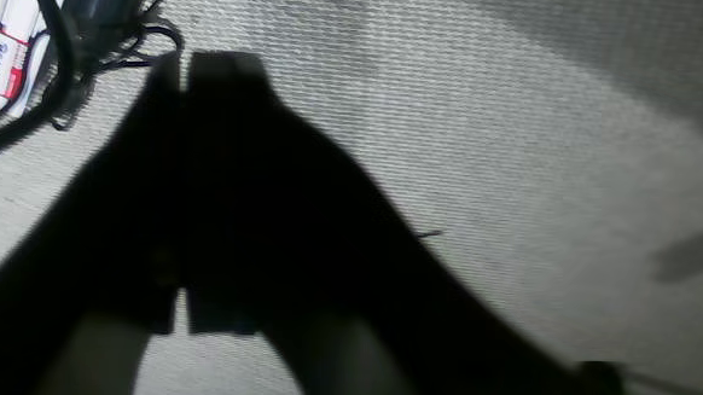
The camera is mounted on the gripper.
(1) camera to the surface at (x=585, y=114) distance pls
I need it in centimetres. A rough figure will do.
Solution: approximately 64 centimetres
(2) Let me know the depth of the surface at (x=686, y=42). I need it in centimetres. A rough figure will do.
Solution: approximately 59 centimetres
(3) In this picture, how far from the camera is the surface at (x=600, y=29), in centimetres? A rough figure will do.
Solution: approximately 58 centimetres
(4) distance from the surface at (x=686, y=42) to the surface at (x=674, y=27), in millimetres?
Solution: approximately 21 millimetres
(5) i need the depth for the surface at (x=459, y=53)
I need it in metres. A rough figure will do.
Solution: approximately 0.59 metres
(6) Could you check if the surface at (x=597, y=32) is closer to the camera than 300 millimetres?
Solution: no
